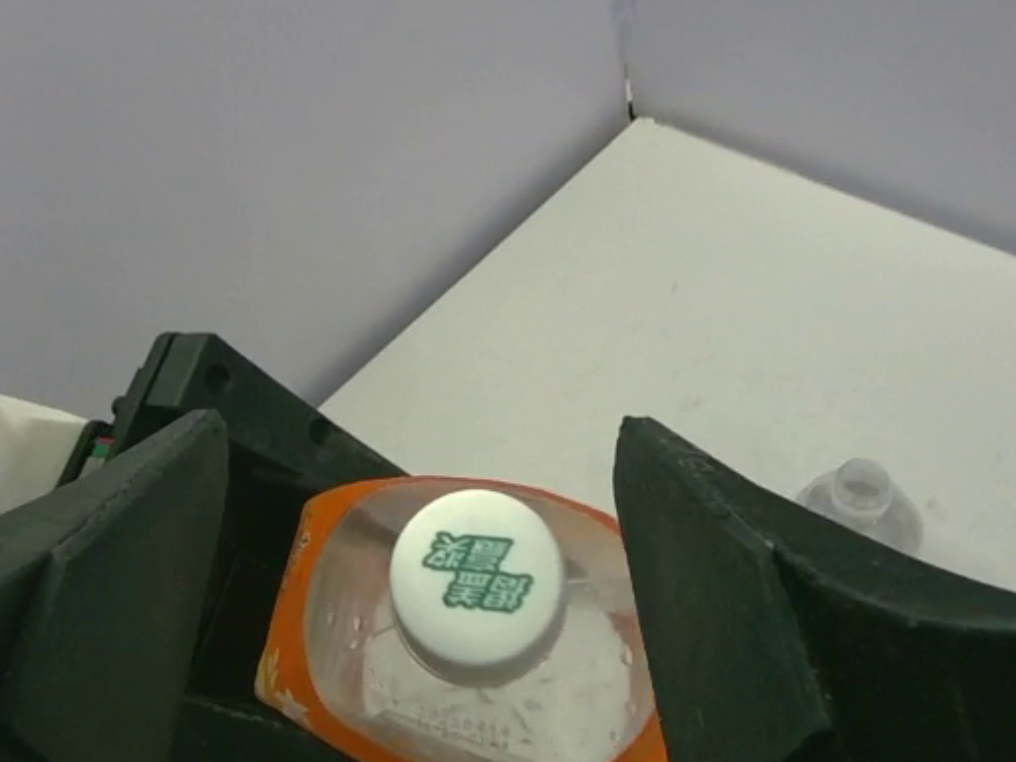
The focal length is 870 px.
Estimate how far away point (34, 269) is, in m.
0.616
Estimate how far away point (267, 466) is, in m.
0.217
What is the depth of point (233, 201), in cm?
70.3
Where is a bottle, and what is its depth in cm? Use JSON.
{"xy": [853, 496], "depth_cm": 46.8}
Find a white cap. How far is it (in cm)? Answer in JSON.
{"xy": [474, 562], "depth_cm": 14.5}
